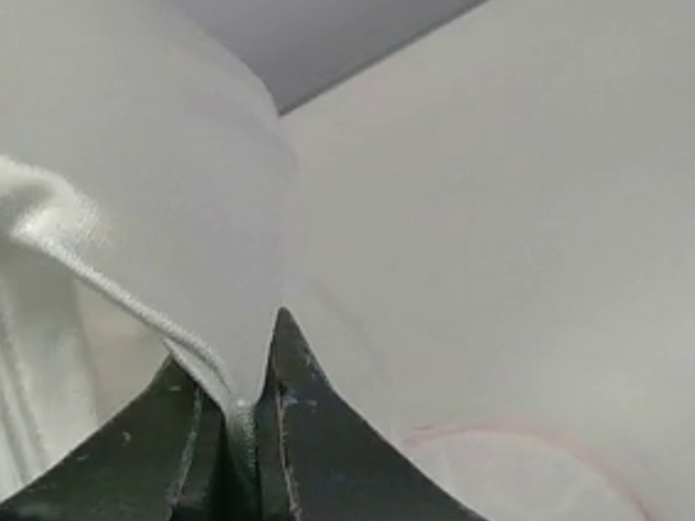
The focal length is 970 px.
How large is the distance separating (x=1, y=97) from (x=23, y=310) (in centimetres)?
2.9

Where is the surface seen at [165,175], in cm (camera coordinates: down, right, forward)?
(-1.0, -2.2, 11.6)

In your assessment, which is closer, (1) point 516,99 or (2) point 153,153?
(2) point 153,153

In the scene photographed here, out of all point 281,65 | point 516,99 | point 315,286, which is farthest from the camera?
point 281,65

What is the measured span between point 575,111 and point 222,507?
1.965 ft

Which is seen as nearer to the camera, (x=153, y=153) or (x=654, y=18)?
(x=153, y=153)

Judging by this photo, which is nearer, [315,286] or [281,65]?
[315,286]

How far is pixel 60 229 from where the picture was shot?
0.350 ft

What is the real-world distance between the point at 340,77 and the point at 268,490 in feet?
2.474

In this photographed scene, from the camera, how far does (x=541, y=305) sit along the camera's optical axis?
548 millimetres

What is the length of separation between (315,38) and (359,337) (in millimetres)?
333

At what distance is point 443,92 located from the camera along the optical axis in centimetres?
69.9

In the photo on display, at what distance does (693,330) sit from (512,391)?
0.323ft

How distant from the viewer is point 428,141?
666mm

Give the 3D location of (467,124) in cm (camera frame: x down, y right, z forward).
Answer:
(-9.5, 8.2, 66.8)

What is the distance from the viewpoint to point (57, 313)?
0.123 meters

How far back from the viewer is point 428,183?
637 millimetres

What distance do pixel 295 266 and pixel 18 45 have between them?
19.70 inches

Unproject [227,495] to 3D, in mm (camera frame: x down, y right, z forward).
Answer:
(21, -11, 88)

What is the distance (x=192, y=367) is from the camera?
4.17 inches

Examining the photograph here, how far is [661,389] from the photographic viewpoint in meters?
0.495

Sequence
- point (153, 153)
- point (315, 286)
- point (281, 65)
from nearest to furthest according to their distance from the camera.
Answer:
point (153, 153) → point (315, 286) → point (281, 65)

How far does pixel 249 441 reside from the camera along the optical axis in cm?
9.8
